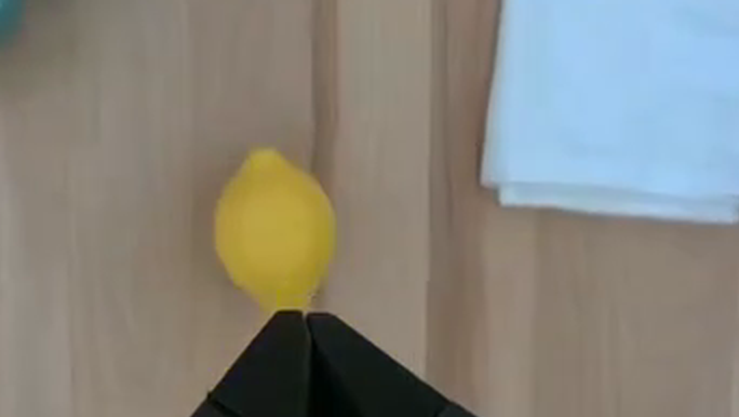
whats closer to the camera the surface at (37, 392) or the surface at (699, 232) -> the surface at (37, 392)
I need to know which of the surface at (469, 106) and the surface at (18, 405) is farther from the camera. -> the surface at (469, 106)
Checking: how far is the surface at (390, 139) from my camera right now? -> 11.0 inches
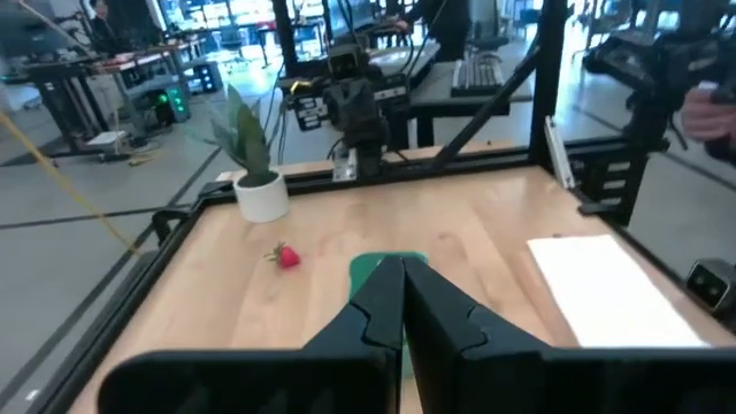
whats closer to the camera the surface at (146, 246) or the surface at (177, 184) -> the surface at (146, 246)
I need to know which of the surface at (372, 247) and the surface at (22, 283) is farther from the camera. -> the surface at (22, 283)
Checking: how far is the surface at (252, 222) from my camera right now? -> 28.3 inches
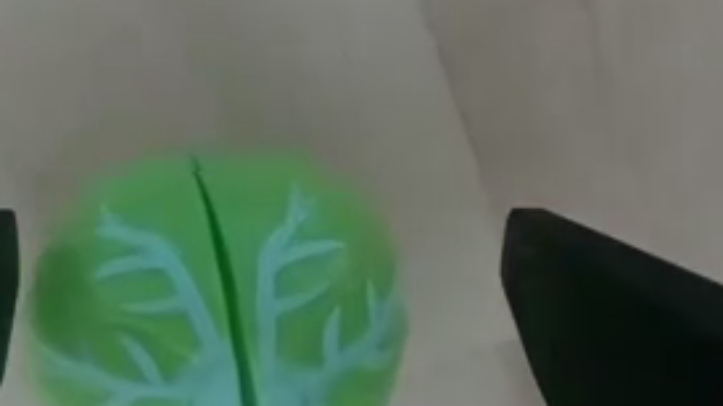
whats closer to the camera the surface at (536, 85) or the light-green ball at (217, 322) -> the light-green ball at (217, 322)
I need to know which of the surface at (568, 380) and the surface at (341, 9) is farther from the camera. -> the surface at (341, 9)
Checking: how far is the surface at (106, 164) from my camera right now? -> 5.3 inches
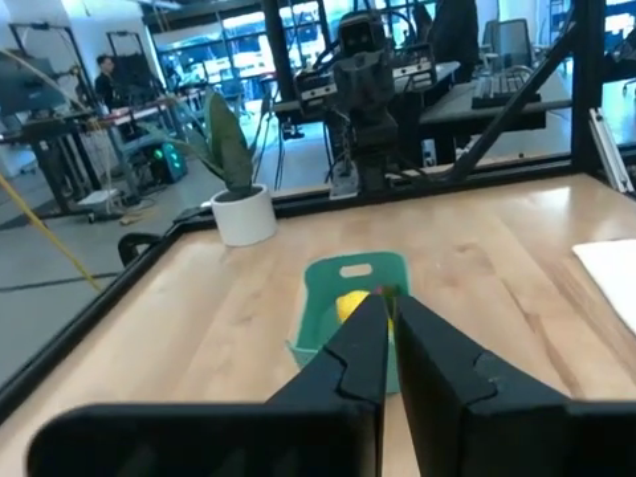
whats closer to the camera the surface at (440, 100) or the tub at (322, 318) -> the tub at (322, 318)
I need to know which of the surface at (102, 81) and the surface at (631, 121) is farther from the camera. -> the surface at (102, 81)
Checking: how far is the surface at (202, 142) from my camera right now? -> 26.1 inches
